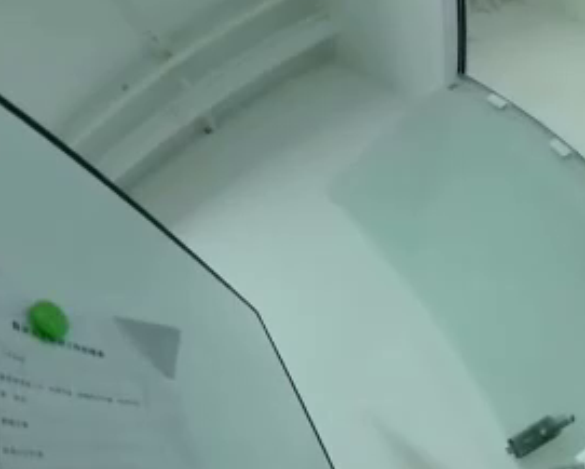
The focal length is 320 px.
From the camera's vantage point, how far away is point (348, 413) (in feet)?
3.74

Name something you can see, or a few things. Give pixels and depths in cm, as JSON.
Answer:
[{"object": "paper", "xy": [35, 435], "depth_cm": 11.0}]

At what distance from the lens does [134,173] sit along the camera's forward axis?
2.42 metres

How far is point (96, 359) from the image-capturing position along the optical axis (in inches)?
7.85

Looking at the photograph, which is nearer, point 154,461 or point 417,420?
point 154,461

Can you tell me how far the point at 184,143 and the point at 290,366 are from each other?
6.196 ft

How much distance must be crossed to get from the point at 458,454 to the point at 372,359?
1.548 feet

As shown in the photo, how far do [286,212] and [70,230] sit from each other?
5.001 ft

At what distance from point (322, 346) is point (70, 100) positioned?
2.21m

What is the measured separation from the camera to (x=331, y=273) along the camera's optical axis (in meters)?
1.51

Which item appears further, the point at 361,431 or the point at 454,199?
the point at 454,199

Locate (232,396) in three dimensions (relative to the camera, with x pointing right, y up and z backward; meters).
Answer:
(-0.074, -0.214, -0.395)

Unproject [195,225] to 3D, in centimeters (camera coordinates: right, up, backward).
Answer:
(-57.7, 7.0, -197.6)

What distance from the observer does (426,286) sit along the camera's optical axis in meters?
1.32

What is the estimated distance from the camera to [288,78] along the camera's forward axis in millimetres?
2586

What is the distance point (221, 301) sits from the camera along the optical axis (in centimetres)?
66.7

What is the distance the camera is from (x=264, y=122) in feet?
7.72

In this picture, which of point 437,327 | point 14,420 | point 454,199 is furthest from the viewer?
point 454,199
